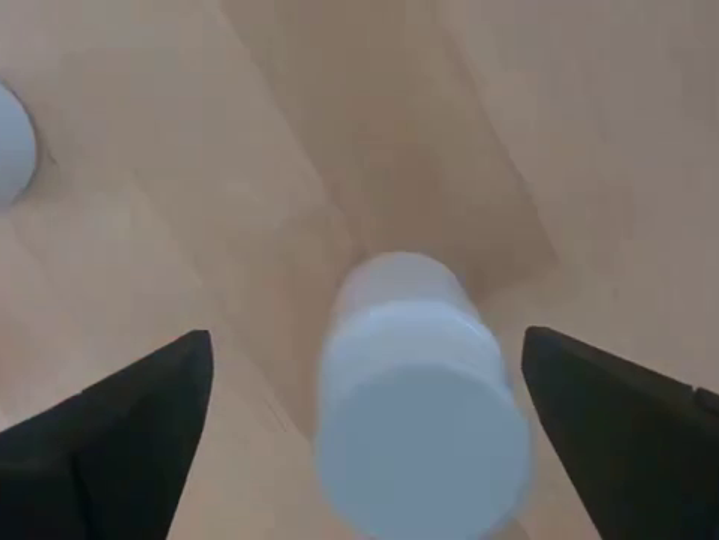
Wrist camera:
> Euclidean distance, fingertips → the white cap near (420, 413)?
3.5 centimeters
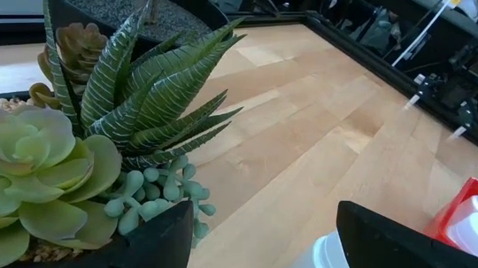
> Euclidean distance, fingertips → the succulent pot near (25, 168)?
8.4 centimeters
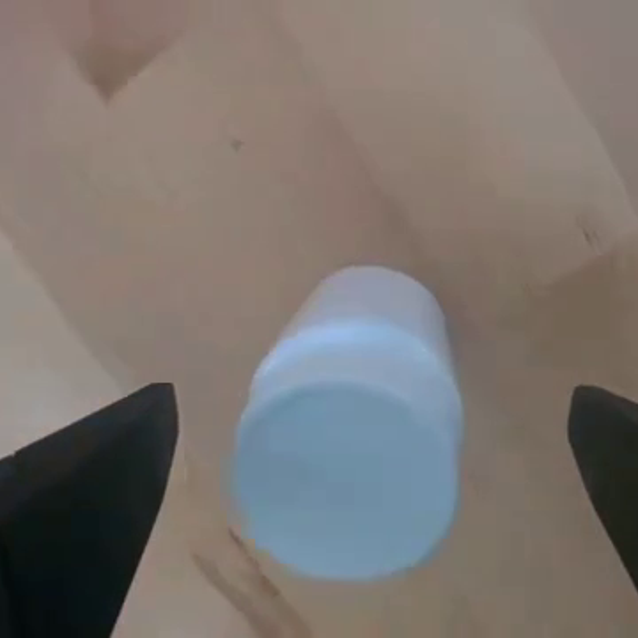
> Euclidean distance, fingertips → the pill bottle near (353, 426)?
2.5 centimeters
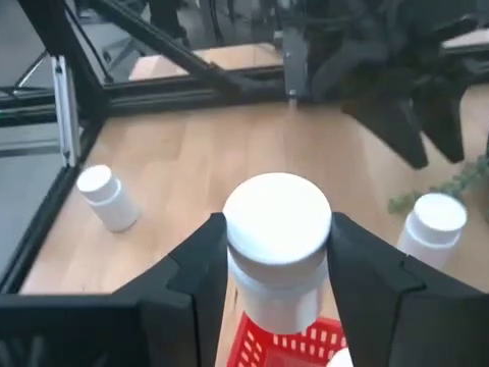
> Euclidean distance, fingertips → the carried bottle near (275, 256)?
1.6 centimeters
